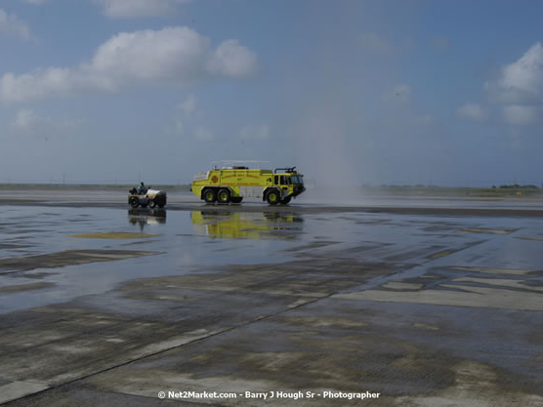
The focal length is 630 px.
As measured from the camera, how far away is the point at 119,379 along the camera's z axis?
5.88 m

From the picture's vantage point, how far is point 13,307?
30.3 ft

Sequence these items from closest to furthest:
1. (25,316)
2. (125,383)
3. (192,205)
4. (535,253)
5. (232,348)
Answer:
(125,383), (232,348), (25,316), (535,253), (192,205)

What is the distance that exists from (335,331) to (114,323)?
2.89 metres

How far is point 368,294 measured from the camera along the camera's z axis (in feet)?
34.4

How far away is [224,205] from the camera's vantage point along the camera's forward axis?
4597 centimetres

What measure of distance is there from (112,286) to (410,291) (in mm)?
5249

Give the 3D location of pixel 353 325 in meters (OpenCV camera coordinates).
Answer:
(1.06, 1.59, 8.16)

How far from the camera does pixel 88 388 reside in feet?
18.3

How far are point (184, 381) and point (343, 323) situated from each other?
119 inches

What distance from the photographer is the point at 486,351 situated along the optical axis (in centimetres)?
690

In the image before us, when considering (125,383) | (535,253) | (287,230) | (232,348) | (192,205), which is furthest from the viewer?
(192,205)

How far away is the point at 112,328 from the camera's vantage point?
795 cm

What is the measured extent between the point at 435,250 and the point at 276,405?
12851mm

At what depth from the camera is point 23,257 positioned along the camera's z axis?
1536 centimetres

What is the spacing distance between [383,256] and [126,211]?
2381 centimetres

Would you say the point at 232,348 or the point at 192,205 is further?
the point at 192,205

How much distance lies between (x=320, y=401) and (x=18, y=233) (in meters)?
18.9

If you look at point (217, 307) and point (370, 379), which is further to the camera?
point (217, 307)

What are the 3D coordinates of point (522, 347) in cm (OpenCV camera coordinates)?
(282, 163, 707)

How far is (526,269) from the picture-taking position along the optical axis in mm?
13528

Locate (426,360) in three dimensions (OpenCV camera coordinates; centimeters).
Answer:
(161, 164, 654)

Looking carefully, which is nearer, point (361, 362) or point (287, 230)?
point (361, 362)
